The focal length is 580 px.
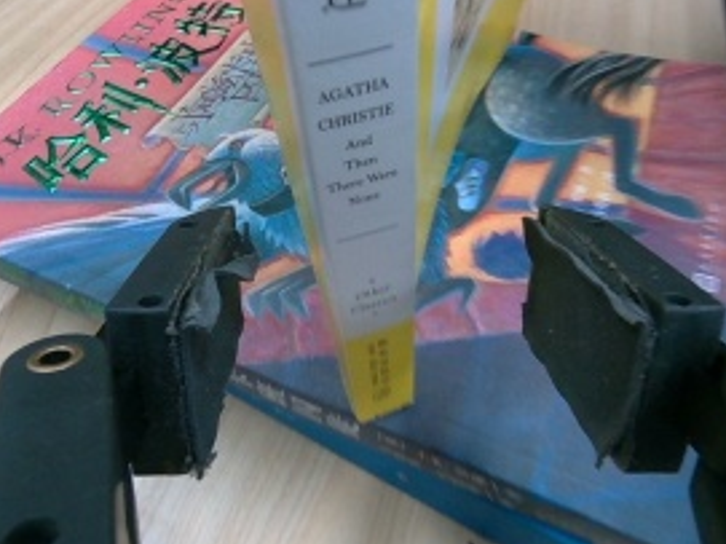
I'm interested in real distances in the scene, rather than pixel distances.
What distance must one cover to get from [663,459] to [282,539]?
11.6cm

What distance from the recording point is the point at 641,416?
3.10 inches

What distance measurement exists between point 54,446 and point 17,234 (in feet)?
0.44

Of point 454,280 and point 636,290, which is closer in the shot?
point 636,290

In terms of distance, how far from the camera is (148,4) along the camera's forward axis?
0.757 ft

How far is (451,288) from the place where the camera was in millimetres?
159

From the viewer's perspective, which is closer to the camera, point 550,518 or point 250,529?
point 550,518

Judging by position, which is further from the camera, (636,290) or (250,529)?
(250,529)

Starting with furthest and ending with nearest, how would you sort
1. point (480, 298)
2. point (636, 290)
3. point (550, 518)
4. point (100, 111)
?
1. point (100, 111)
2. point (480, 298)
3. point (550, 518)
4. point (636, 290)

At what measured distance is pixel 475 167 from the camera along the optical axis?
185 millimetres

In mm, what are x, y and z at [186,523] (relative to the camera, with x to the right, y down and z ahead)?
(-51, 72, 165)

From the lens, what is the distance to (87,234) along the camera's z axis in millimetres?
168

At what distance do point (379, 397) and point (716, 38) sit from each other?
0.31 meters

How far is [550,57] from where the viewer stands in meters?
0.22

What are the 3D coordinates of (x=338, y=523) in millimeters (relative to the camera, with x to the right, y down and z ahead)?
(-7, 72, 166)

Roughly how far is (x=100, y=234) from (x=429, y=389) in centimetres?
10.5

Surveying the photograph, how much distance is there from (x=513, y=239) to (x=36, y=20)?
308 mm

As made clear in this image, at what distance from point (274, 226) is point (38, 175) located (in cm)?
8.0

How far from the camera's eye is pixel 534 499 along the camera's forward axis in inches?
5.10

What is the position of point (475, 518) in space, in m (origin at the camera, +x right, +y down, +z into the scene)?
(0.030, 0.066, 0.158)

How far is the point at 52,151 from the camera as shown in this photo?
0.19m

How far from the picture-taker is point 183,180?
0.594ft

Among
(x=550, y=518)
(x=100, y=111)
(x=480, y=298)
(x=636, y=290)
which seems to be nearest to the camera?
(x=636, y=290)
